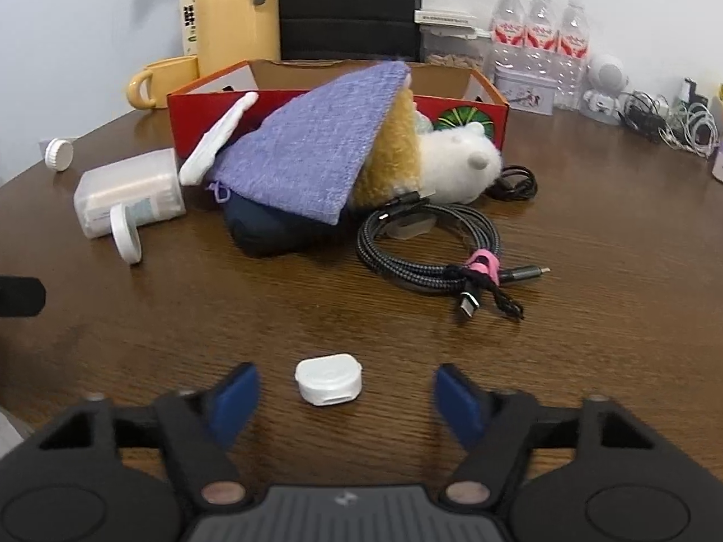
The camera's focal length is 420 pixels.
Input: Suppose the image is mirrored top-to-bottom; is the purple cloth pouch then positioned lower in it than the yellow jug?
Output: no
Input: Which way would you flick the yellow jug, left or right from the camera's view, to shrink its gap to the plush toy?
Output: right
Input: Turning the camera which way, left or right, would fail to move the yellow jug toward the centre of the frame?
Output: right
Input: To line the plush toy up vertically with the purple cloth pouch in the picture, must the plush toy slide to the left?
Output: yes
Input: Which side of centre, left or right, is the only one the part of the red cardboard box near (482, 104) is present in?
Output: right
